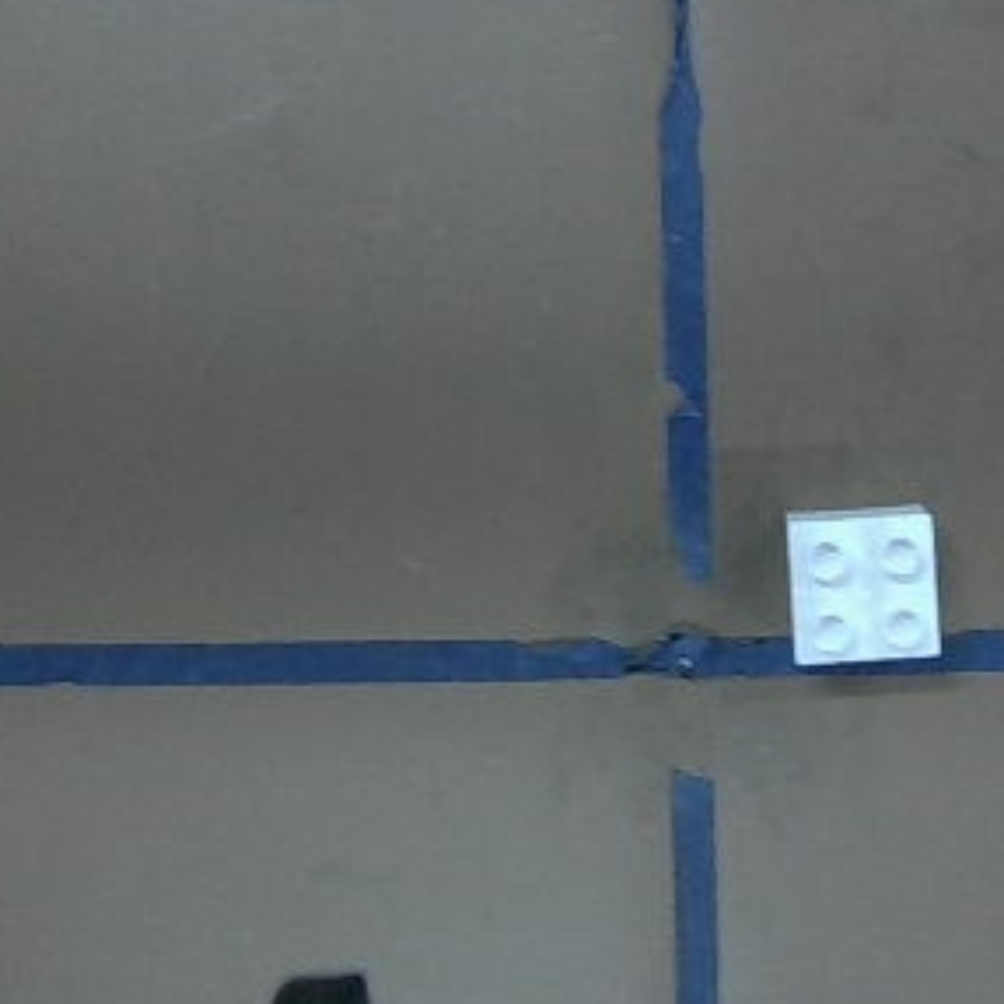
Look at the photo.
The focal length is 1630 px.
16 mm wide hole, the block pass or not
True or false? false
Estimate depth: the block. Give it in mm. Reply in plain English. The distance between the lens and the block is 355 mm.
